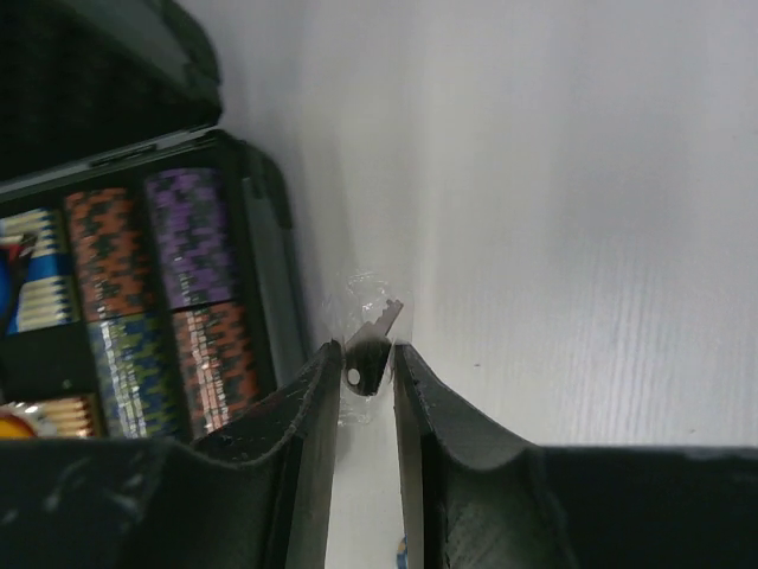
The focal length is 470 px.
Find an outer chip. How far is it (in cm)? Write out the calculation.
Position in the image: (211, 334)
Edges: (182, 375), (252, 362)
Apparent size = √((252 − 182)² + (375 − 362)²) = 71 px
Real size ≈ 3.5 cm
Distance from the camera = focal length × real size ÷ apparent size = 470 × 3.5 ÷ 71 = 23.2 cm
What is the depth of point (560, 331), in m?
0.251
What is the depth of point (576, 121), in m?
0.242
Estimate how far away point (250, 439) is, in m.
0.074
